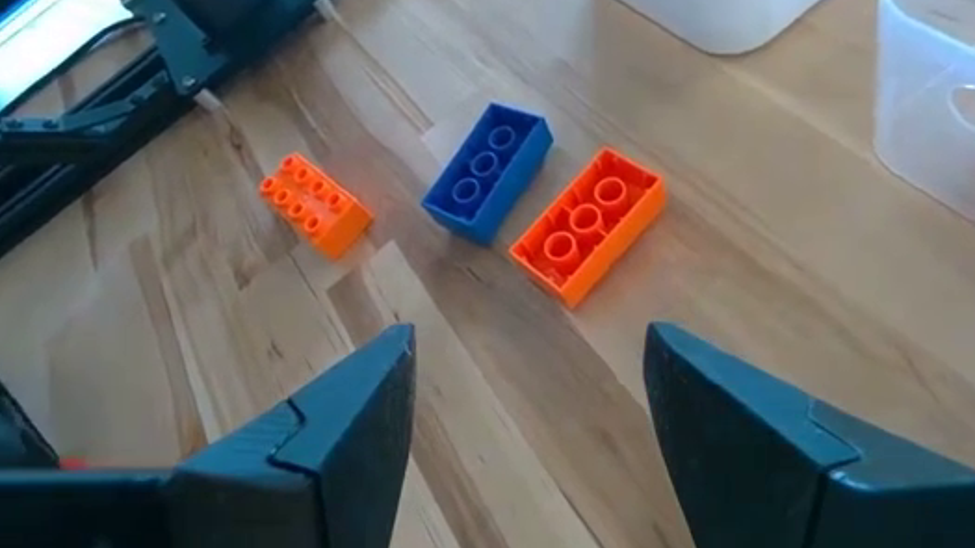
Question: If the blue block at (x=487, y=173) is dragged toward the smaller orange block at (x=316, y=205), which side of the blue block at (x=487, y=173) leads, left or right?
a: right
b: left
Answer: b

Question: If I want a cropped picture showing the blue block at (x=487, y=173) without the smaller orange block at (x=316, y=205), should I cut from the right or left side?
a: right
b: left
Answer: b

